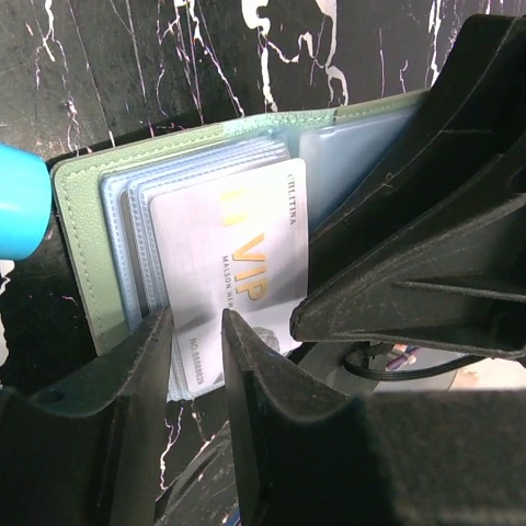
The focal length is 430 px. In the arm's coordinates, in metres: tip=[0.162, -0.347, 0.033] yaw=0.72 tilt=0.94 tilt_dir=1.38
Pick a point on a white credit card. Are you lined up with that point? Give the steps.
White credit card: pixel (236, 258)
Where the gripper would land if lowered vertically: (194, 318)
Offset right in the picture: about 0.011 m
Offset up in the picture: about 0.023 m
Picture right, in the arm's axes = (cos(yaw), sin(yaw)) = (cos(0.72), sin(0.72)) = (0.752, 0.659)
Picture up, in the arm's axes = (-sin(yaw), cos(yaw)) = (-0.659, 0.752)
Move = offset right * picture right + offset up * picture up = 0.011 * (0.752, 0.659) + 0.023 * (-0.659, 0.752) = (-0.007, 0.025) m
New position = tip + move = (0.162, -0.347) + (-0.007, 0.025) = (0.155, -0.322) m
Length of the move = sqrt((-0.007)^2 + 0.025^2) = 0.026 m
Lined up (within 0.02 m)? 0.026 >= 0.02, so no
